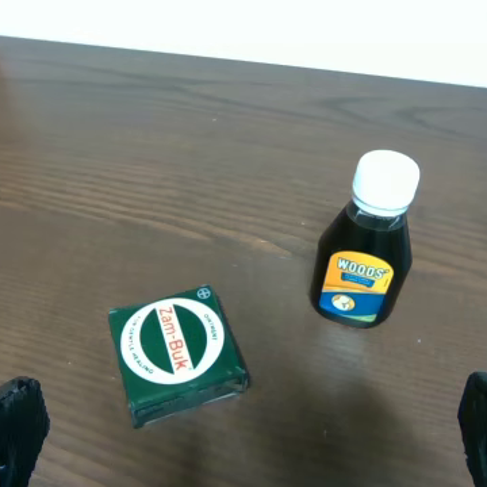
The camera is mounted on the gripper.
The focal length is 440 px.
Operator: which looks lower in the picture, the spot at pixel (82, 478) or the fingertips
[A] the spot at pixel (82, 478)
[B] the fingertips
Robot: A
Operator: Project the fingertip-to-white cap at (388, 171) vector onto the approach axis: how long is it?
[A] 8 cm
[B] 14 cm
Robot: B
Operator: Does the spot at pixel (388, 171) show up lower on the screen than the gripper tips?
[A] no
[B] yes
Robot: A
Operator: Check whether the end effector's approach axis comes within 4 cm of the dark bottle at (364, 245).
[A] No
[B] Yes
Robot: A
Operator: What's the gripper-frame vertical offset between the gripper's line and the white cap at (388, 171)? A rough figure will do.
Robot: up 1 cm
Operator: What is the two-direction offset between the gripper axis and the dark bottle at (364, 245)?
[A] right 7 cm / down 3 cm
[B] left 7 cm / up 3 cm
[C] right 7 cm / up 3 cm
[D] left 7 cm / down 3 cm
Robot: A
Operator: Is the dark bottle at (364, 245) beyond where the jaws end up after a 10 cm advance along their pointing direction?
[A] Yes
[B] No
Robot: A
